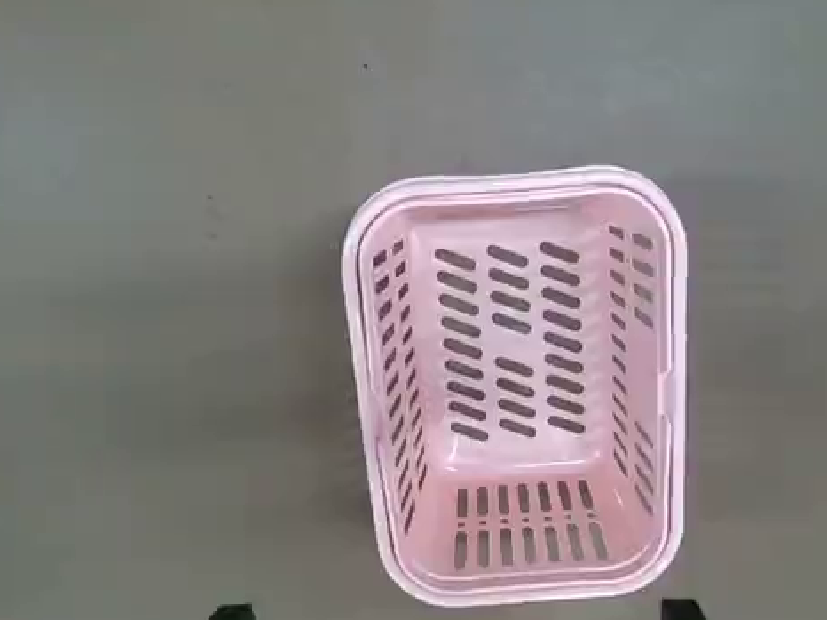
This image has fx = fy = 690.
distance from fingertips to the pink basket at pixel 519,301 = 41 centimeters.
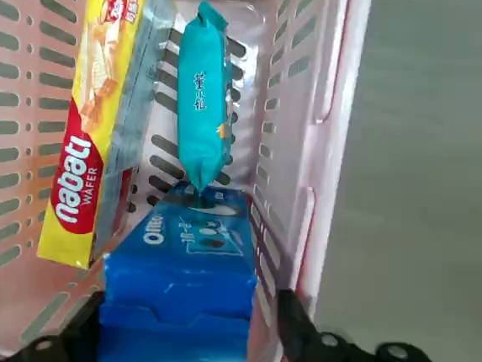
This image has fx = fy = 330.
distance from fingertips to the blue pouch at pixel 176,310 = 3 centimeters.
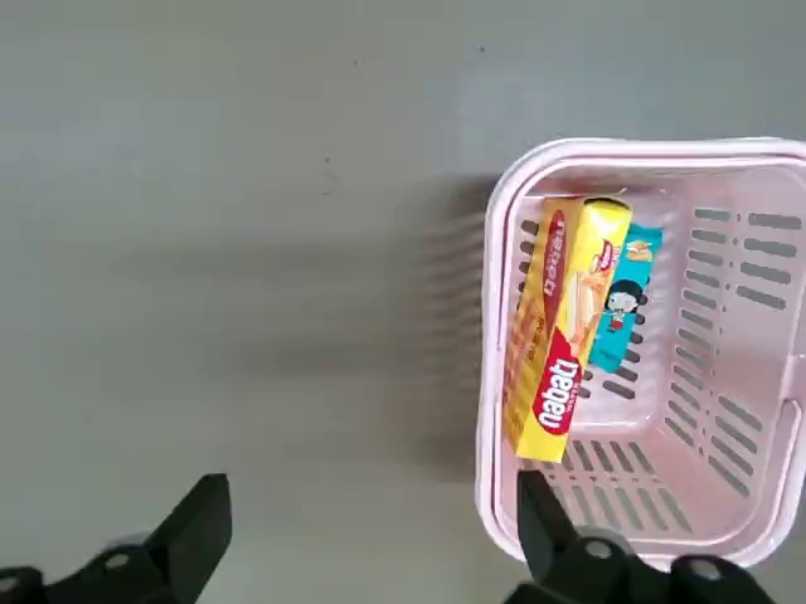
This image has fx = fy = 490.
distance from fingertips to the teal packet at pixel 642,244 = 32 centimeters.
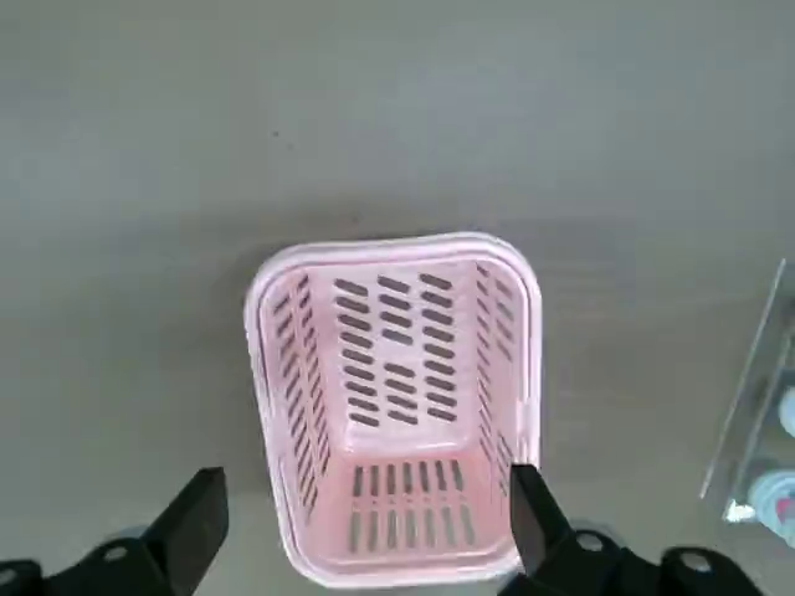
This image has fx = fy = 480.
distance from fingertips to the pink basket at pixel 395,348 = 33 centimeters.
